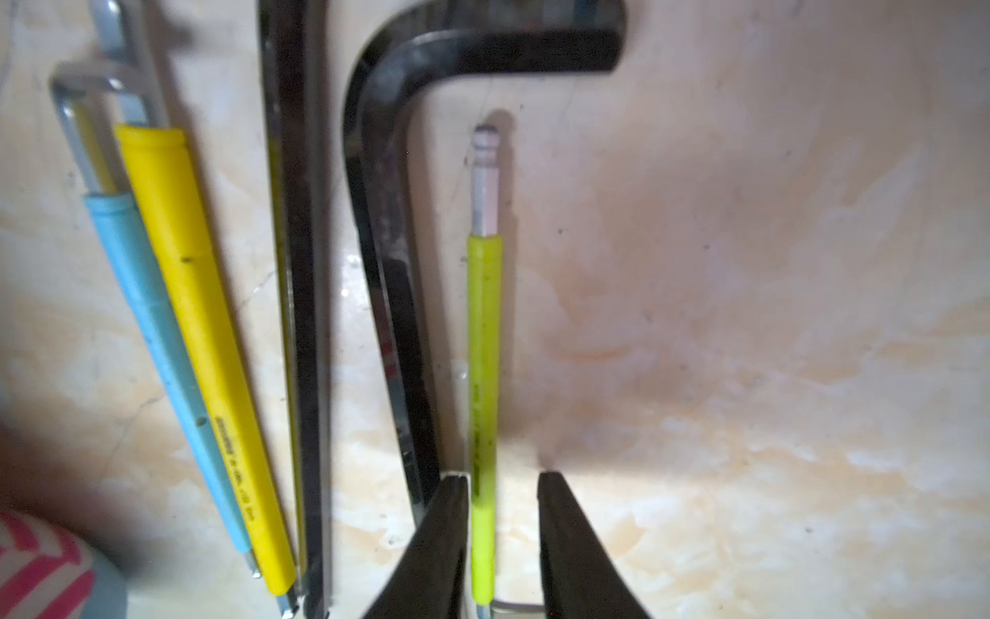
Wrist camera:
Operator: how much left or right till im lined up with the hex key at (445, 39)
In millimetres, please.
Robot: left: 9 millimetres
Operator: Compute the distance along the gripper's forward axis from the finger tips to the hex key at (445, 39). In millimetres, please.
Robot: 6 millimetres
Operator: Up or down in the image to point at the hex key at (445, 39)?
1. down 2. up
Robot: 2. up
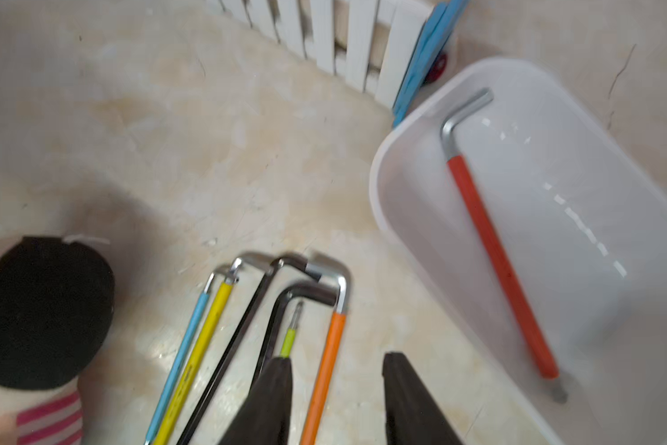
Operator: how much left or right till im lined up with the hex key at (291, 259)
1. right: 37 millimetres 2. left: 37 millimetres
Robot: 2. left: 37 millimetres
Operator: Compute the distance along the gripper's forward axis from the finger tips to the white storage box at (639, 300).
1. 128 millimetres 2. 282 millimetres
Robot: 1. 128 millimetres
